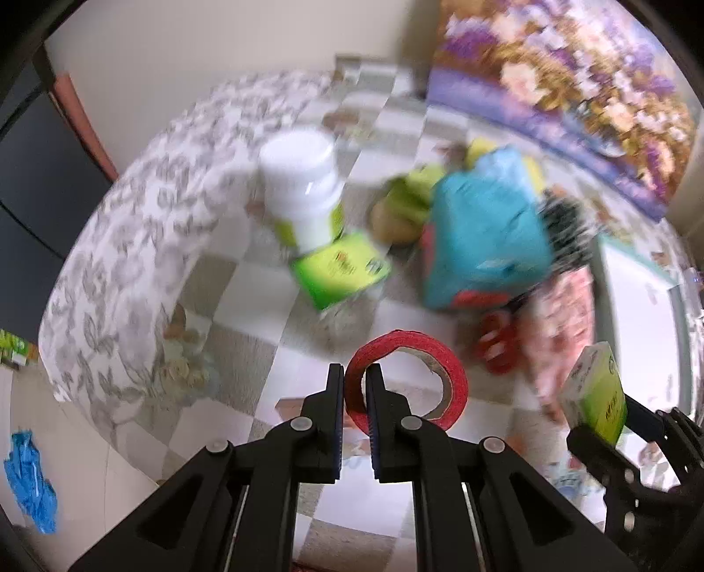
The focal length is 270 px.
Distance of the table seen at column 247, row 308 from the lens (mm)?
Its depth is about 217 mm.
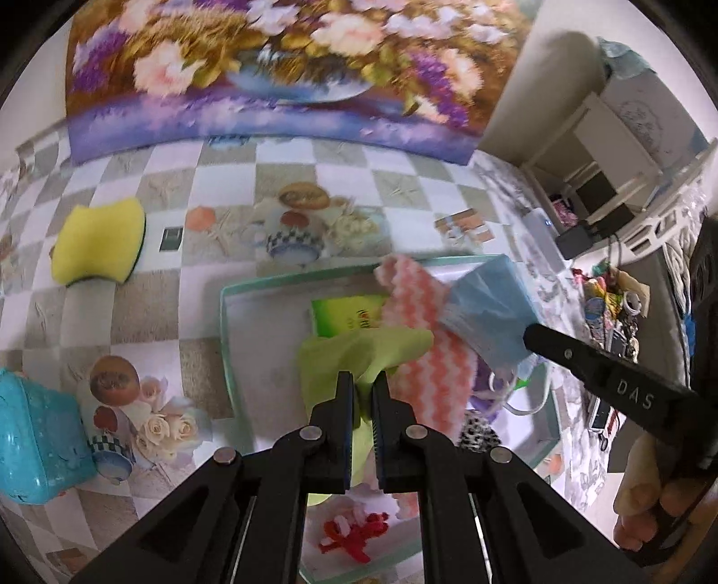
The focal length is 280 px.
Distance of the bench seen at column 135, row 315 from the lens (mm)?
Its depth is about 167 mm.
